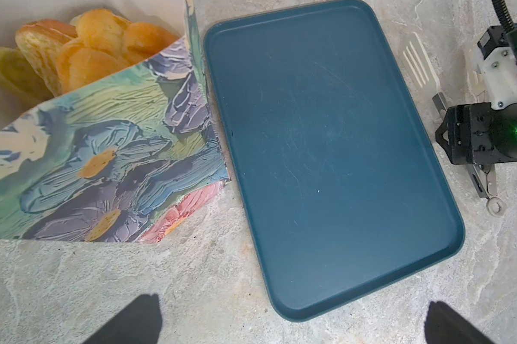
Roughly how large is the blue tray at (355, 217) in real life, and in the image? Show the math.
True size ~ 38.7 cm
Edges: (293, 8), (374, 290)
Size in the image = sqrt((374 - 293)**2 + (290 - 8)**2) = 293 px
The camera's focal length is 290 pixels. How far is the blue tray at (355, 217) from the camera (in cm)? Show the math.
Depth = focal length * true size / size in the image = 290 * 38.7 / 293 = 38.3 cm
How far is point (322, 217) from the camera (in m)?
0.368
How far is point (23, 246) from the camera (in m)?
0.319
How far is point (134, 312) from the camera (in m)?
0.079
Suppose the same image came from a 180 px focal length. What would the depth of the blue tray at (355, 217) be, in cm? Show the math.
Depth = focal length * true size / size in the image = 180 * 38.7 / 293 = 23.8 cm
